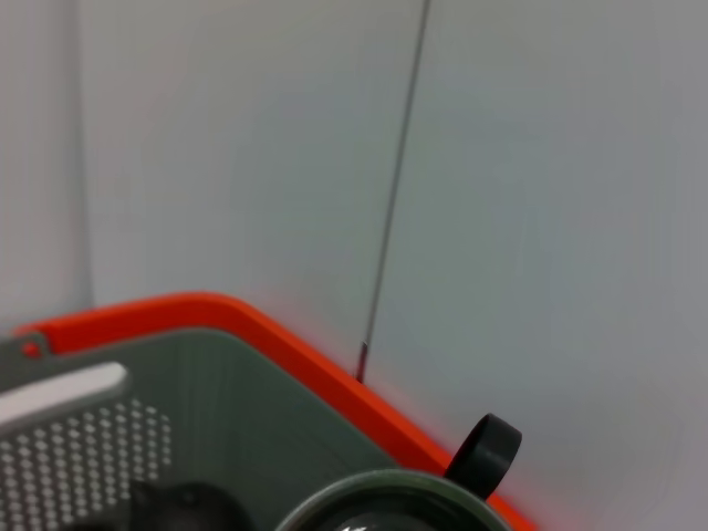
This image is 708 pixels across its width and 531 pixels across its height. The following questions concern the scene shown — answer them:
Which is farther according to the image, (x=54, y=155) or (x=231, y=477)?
(x=54, y=155)

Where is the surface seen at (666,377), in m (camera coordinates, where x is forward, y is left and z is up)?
(0.253, -0.114, -0.041)

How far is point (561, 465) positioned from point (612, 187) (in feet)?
0.413

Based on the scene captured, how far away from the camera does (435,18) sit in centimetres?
29.5

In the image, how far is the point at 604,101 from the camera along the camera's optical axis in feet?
0.809

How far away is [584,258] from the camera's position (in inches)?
10.50

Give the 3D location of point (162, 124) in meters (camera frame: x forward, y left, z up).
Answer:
(0.493, 0.146, 0.105)

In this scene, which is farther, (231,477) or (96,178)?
(96,178)

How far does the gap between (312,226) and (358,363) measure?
0.277 ft

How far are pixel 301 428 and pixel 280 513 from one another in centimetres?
7.4

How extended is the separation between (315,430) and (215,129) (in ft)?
0.674

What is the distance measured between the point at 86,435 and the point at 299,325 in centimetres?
15.6

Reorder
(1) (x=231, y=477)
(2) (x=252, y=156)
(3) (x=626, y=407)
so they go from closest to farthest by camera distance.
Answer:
(3) (x=626, y=407) < (2) (x=252, y=156) < (1) (x=231, y=477)

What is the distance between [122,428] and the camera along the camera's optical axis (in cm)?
45.2

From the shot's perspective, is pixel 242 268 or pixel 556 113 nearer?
pixel 556 113

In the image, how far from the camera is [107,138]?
56.5 cm

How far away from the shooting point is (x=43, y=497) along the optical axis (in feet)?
1.417

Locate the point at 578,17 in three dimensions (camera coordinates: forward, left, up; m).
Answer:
(0.247, -0.079, 0.092)

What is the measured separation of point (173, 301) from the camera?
44.1 centimetres

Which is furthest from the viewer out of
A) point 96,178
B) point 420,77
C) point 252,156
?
point 96,178

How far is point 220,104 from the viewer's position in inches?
16.98

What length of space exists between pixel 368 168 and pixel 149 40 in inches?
9.08

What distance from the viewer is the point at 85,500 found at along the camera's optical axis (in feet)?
1.493
